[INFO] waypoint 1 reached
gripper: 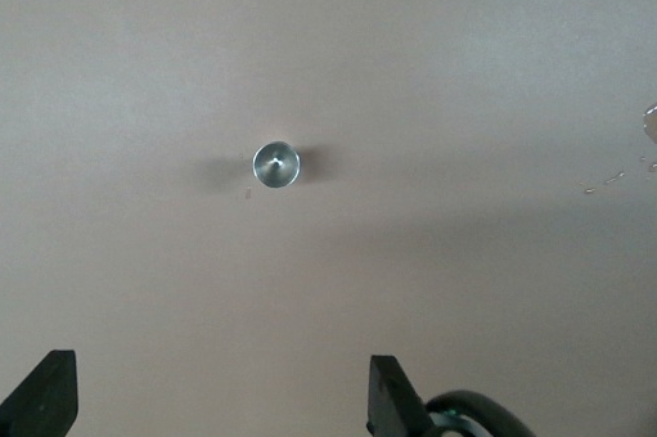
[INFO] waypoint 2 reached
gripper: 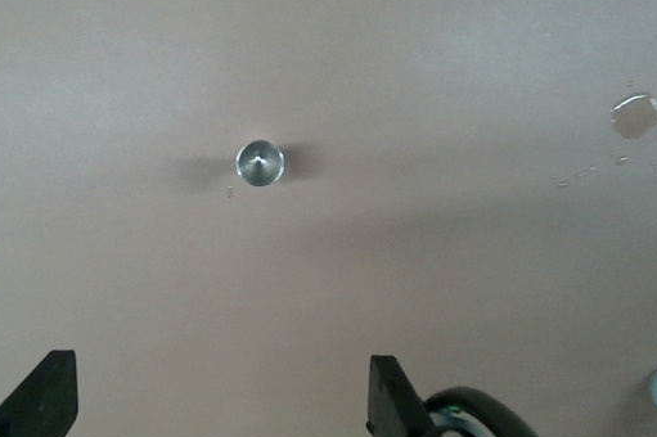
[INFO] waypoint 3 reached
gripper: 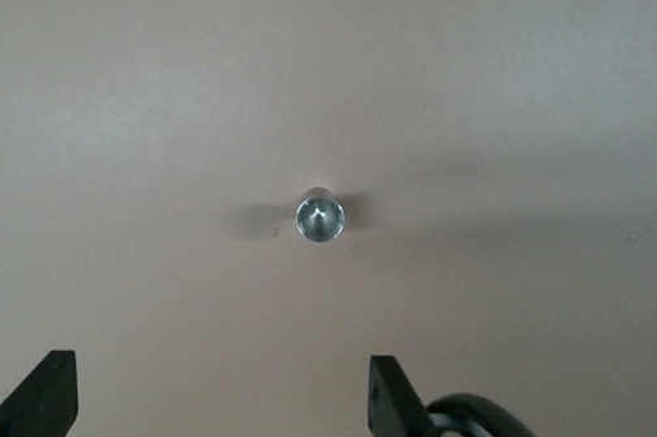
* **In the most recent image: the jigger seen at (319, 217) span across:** 5 cm.
